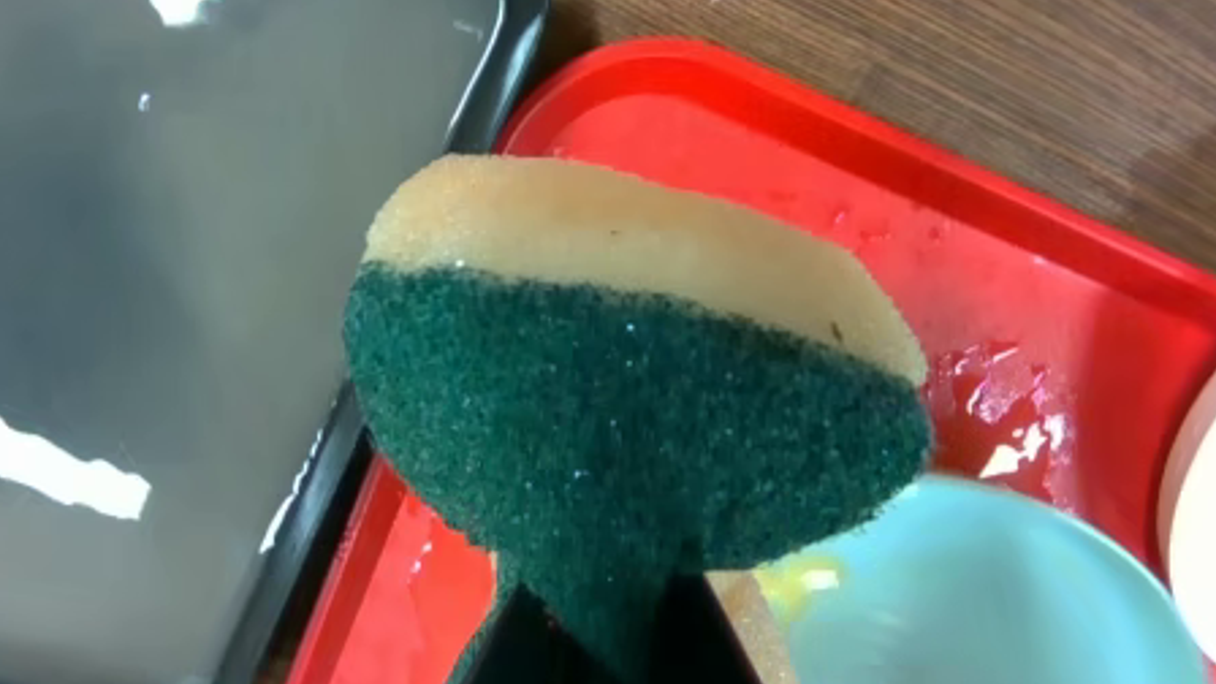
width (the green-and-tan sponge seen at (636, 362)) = 5.3 centimetres
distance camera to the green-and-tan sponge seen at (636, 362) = 8.0 centimetres
